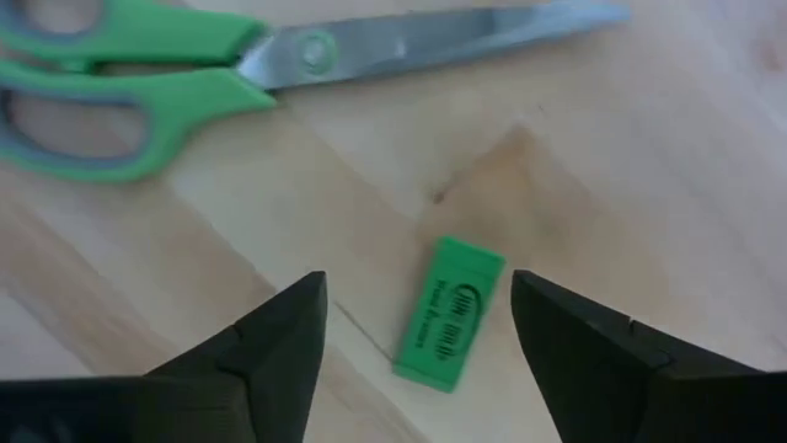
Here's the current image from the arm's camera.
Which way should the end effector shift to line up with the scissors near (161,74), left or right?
The scissors near (161,74)? left.
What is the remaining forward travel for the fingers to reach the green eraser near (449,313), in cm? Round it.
1cm more.
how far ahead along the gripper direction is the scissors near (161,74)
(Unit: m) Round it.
About 0.04m.
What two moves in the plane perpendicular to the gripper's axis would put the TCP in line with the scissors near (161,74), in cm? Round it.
The gripper should go 8cm to the left and 5cm up.
